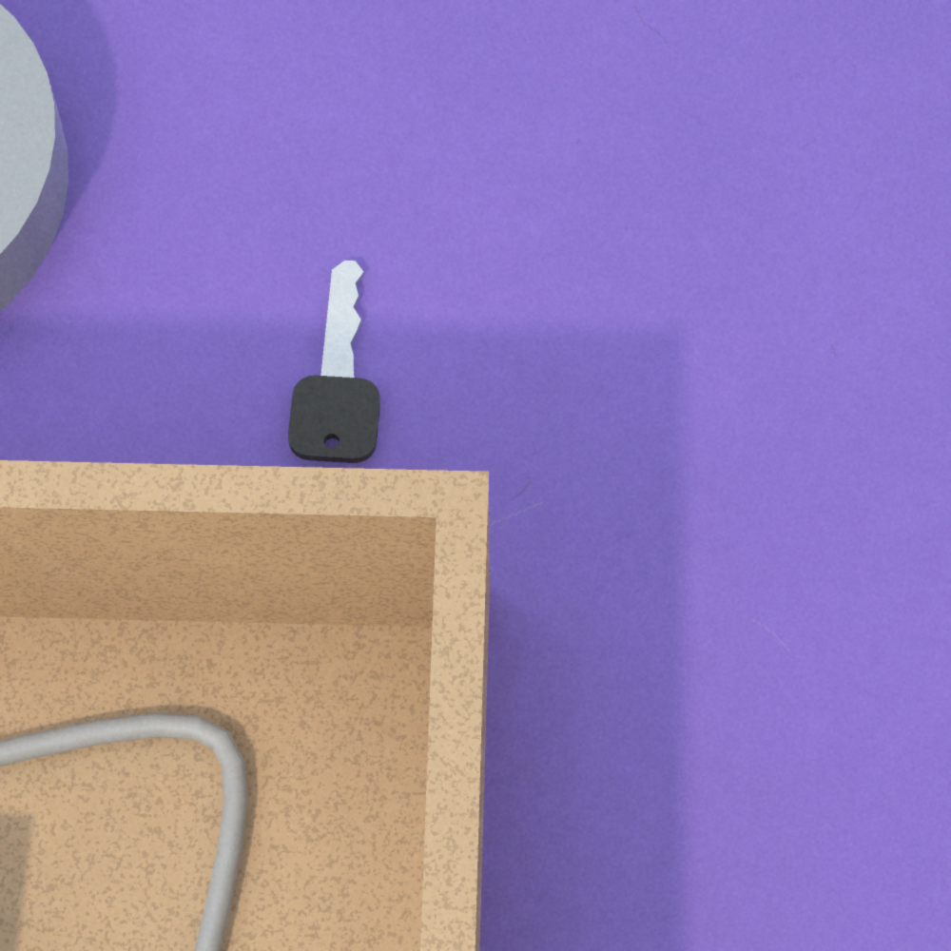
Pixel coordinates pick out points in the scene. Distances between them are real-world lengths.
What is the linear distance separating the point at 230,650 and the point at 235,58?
0.562 ft

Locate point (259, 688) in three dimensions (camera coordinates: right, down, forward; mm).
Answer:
(-53, 52, 669)

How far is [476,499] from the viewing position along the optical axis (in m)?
0.610

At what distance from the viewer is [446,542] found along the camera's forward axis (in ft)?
1.990

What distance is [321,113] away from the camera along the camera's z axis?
2.415 ft

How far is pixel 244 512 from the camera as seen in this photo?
61.0 centimetres

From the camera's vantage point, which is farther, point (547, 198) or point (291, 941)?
point (547, 198)

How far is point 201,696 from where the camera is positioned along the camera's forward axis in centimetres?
66.9

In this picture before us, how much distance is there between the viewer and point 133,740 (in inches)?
26.15

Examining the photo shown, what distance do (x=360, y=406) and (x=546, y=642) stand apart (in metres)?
0.078

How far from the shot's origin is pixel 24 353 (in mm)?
709

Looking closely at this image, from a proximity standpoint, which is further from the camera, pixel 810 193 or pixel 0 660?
pixel 810 193

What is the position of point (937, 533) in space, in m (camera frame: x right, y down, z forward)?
(0.116, 0.014, 0.687)

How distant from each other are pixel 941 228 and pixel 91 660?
9.78 inches

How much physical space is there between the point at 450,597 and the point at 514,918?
93mm

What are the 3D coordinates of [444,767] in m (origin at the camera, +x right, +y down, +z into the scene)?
(-0.007, 0.063, 0.586)

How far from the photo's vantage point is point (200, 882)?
2.134 feet

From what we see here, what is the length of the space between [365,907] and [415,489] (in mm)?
106

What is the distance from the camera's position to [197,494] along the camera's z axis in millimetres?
612

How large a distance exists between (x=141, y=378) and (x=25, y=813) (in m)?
0.119
